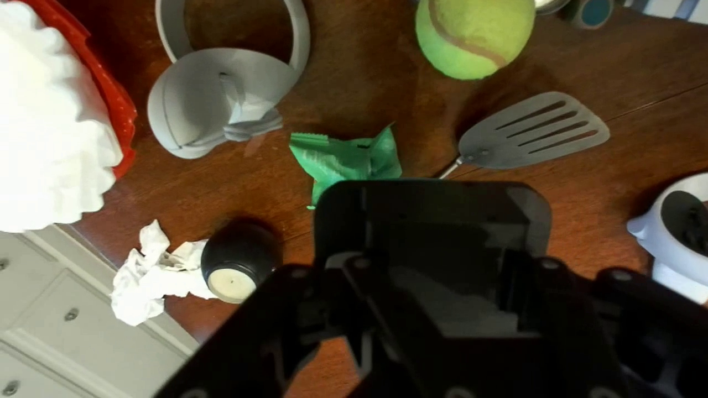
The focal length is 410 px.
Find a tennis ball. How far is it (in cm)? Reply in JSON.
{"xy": [475, 35], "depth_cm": 20.2}
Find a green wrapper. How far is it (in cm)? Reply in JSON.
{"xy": [348, 157], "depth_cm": 29.1}
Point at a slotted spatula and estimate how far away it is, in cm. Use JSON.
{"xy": [534, 132], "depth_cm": 26.7}
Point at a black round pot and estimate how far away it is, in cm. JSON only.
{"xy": [243, 260], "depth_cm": 32.6}
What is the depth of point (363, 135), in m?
0.313
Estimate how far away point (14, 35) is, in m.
0.220
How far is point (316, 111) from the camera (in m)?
0.305
